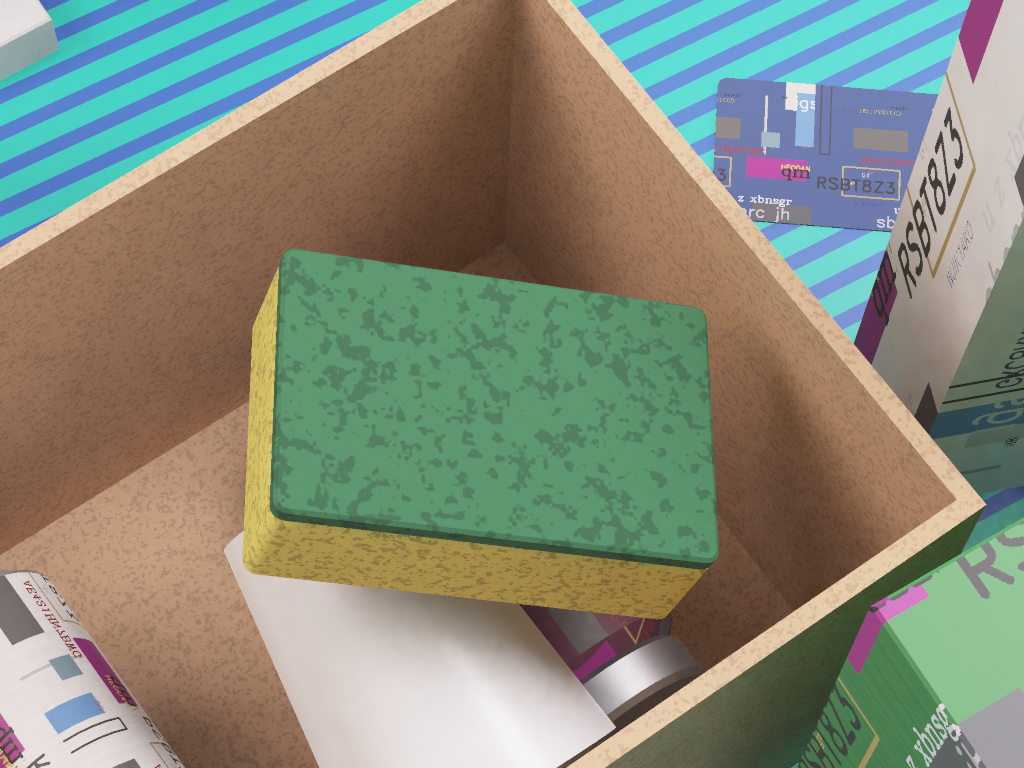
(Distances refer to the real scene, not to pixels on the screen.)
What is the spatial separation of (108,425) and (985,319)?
0.27m

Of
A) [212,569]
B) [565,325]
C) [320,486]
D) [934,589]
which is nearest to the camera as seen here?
[934,589]

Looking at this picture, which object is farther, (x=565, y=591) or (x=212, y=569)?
(x=212, y=569)

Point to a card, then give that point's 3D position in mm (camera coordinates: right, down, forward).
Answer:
(818, 151), at (103, -78, 883)

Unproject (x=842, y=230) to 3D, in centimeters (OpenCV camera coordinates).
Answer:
(11.0, -5.1, 87.2)

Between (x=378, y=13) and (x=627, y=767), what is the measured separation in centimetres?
35.2

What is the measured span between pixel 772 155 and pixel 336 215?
182 mm

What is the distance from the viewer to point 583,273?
810 millimetres

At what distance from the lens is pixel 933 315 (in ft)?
2.45

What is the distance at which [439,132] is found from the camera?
76.6 cm

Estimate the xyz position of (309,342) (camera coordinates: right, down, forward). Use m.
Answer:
(-0.050, -0.010, 0.648)

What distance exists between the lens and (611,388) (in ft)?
2.19

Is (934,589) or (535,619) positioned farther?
(535,619)

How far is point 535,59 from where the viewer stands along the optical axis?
74.1 centimetres

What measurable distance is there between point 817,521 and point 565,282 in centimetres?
13.0

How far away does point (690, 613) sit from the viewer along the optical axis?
81.4 centimetres

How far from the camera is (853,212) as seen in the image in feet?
2.87

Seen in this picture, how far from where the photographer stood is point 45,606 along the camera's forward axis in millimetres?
742
